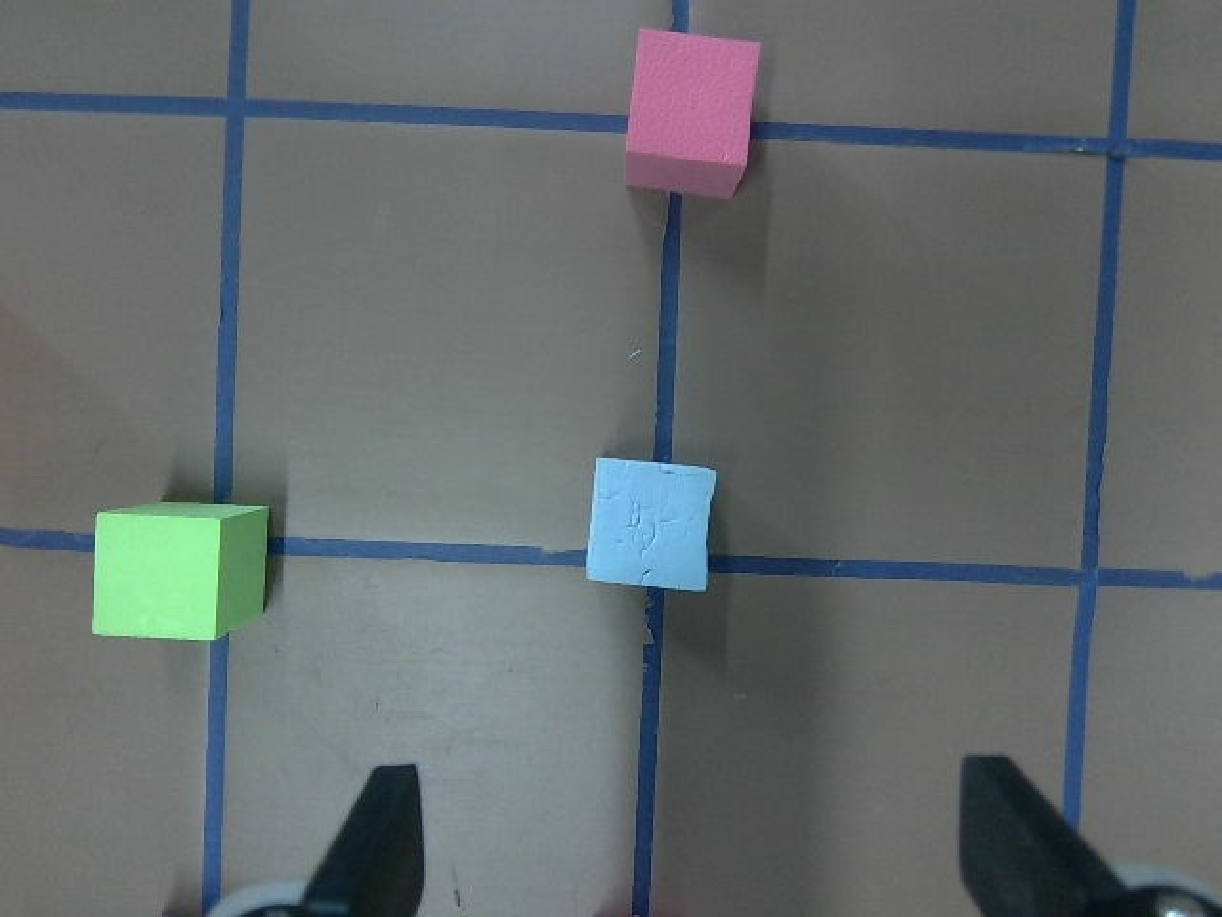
Does a 0.91 inches opening suffice to grasp the blue block located at column 652, row 507 across its width? Answer yes or no. -> No
Quick one: depth of the blue block located at column 652, row 507? Answer in a sentence. -> As far as I can tell, the blue block located at column 652, row 507 is 17 inches from the camera.
